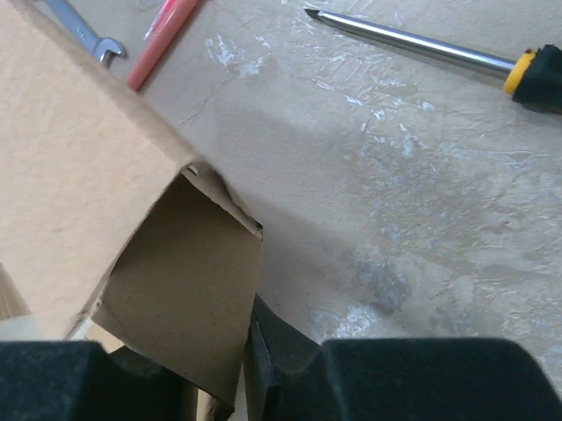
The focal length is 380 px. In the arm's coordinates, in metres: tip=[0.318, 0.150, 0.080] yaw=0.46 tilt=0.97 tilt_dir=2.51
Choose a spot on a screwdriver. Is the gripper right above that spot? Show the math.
Screwdriver: pixel (546, 78)
Spot straight below the gripper: (294, 265)
Offset right in the picture ≈ 0.104 m
Offset up in the picture ≈ 0.073 m
Picture right, in the arm's axes = (cos(yaw), sin(yaw)) = (cos(0.46), sin(0.46)) = (0.896, 0.444)
Picture up, in the arm's axes = (-sin(yaw), cos(yaw)) = (-0.444, 0.896)
Move = offset right × picture right + offset up × picture up = 0.104 × (0.896, 0.444) + 0.073 × (-0.444, 0.896) = (0.061, 0.112) m
Target = tip + move = (0.318, 0.150) + (0.061, 0.112) = (0.379, 0.262) m
Length of the move = √(0.061² + 0.112²) = 0.128 m
Lined up (within 0.02 m)? 0.128 ≥ 0.02, so no
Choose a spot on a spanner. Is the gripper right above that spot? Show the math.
Spanner: pixel (104, 47)
Spot straight below the gripper: (294, 265)
Offset right in the picture ≈ -0.146 m
Offset up in the picture ≈ 0.152 m
Picture right, in the arm's axes = (cos(yaw), sin(yaw)) = (cos(0.46), sin(0.46)) = (0.896, 0.444)
Picture up, in the arm's axes = (-sin(yaw), cos(yaw)) = (-0.444, 0.896)
Move = offset right × picture right + offset up × picture up = -0.146 × (0.896, 0.444) + 0.152 × (-0.444, 0.896) = (-0.198, 0.071) m
Target = tip + move = (0.318, 0.150) + (-0.198, 0.071) = (0.120, 0.221) m
Length of the move = √((-0.198)² + 0.071²) = 0.210 m
Lined up (within 0.02 m)? 0.210 ≥ 0.02, so no
